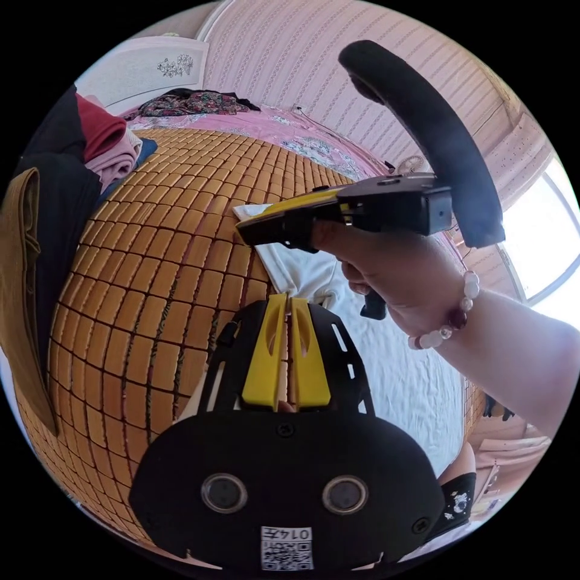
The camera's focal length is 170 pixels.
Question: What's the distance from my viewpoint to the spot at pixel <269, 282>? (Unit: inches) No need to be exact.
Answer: ~7 inches

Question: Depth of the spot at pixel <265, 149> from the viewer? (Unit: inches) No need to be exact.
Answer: ~13 inches

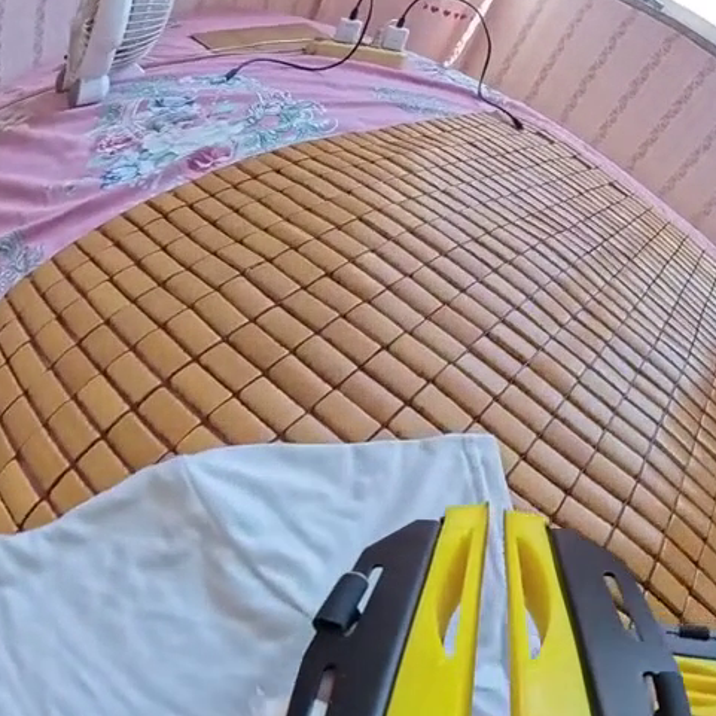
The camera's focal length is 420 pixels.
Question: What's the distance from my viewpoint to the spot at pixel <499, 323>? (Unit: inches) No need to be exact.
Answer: ~13 inches

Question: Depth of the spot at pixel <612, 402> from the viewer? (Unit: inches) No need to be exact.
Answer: ~12 inches

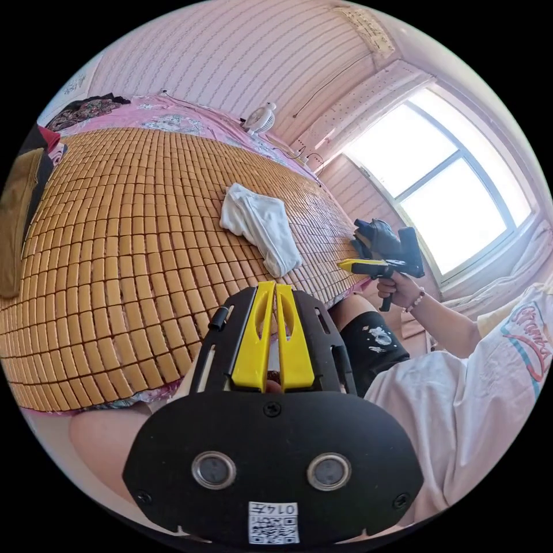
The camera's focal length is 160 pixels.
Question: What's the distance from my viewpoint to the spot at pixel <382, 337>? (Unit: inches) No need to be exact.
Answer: ~14 inches

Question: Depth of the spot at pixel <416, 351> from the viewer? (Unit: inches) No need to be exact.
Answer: ~37 inches

